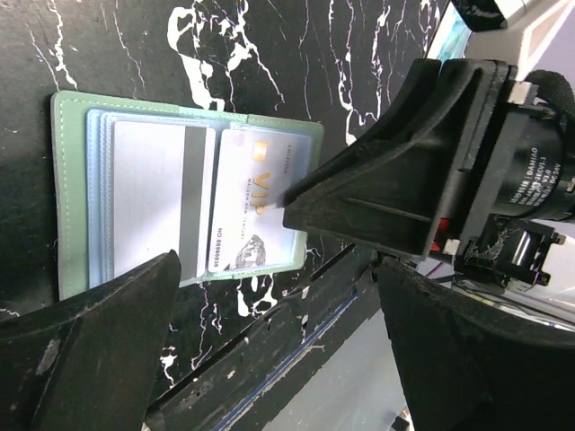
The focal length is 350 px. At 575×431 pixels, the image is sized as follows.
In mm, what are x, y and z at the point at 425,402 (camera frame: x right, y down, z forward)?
(40, 51, 97)

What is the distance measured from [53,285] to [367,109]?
27.0 centimetres

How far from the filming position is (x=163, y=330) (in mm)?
130

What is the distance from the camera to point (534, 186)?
17.9 centimetres

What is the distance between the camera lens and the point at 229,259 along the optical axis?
8.59 inches

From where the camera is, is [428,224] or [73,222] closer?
[73,222]

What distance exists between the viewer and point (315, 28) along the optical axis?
239 millimetres

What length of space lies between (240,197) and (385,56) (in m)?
0.206

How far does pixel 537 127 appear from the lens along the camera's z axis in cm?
17.8

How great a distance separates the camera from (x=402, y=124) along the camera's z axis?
201 mm

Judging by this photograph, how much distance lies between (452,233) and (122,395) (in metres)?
0.167

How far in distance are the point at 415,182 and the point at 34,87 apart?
178 mm

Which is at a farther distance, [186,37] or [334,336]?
[334,336]

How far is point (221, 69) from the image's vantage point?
194mm

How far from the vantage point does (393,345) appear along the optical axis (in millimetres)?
125

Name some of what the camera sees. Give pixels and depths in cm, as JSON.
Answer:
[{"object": "whole card holder", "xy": [70, 197], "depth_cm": 14.8}, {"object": "white card", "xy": [247, 206], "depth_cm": 21.6}]

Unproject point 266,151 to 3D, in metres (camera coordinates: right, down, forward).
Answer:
(-0.009, -0.041, 0.216)

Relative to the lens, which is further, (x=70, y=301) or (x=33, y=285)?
(x=33, y=285)
